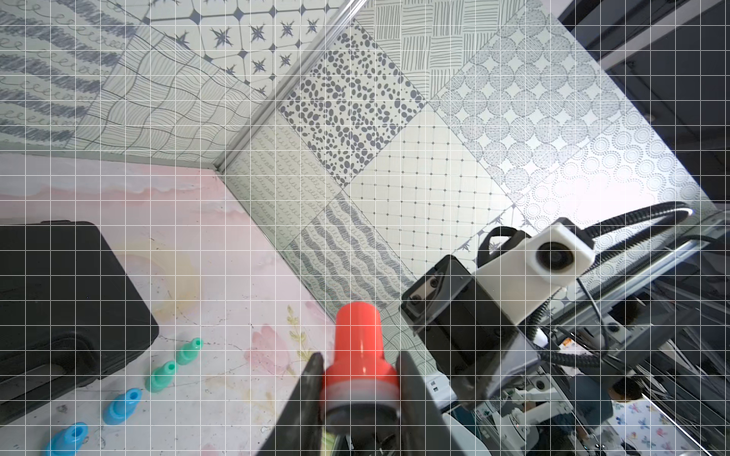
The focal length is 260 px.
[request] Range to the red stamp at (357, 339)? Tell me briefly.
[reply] The red stamp at (357, 339) has a depth from the camera of 9.1 cm.
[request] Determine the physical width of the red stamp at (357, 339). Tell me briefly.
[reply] A grasp on the red stamp at (357, 339) requires a jaw opening of about 2.2 cm.
